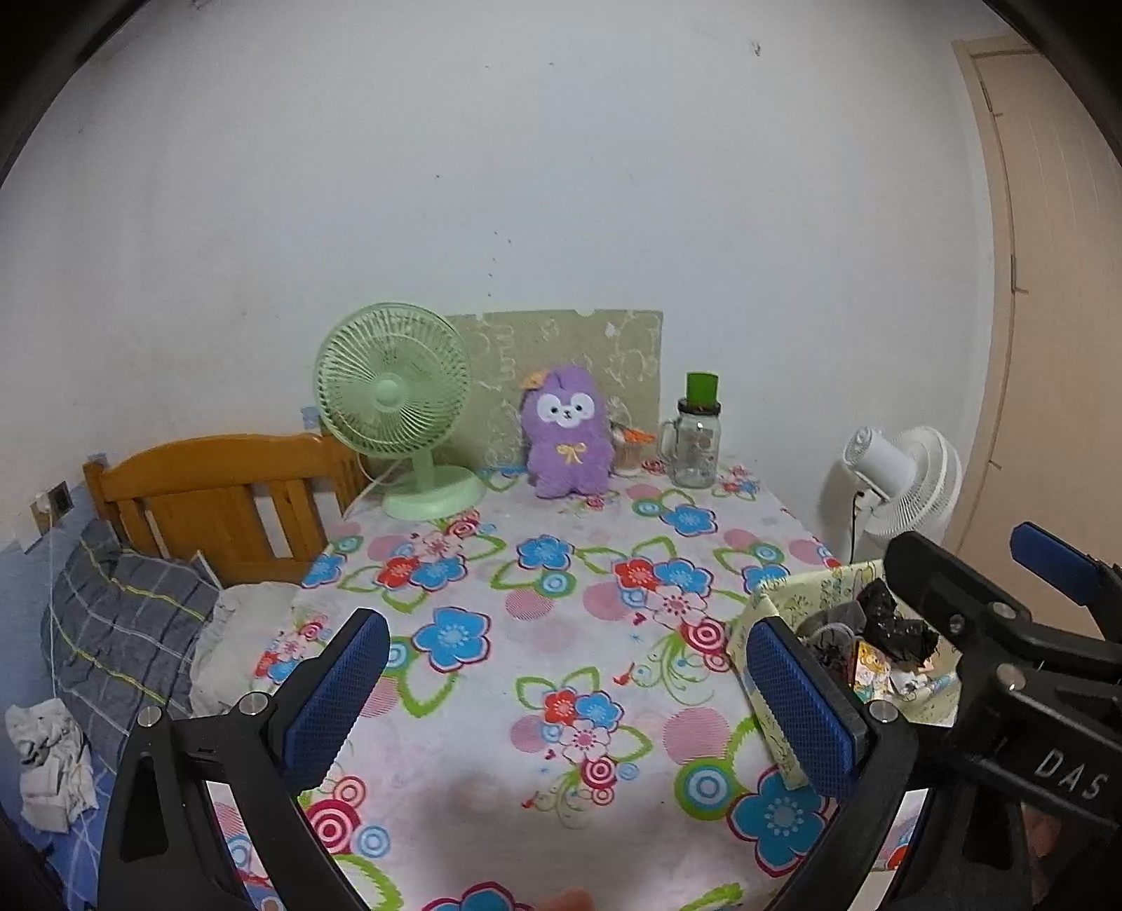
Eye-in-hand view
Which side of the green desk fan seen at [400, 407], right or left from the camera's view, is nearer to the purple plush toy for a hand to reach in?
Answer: right
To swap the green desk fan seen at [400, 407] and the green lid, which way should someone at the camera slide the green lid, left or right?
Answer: left
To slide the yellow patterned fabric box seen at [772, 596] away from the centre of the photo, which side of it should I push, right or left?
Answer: left
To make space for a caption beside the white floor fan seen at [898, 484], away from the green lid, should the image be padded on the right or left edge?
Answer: right
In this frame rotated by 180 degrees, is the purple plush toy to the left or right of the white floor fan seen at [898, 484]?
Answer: right
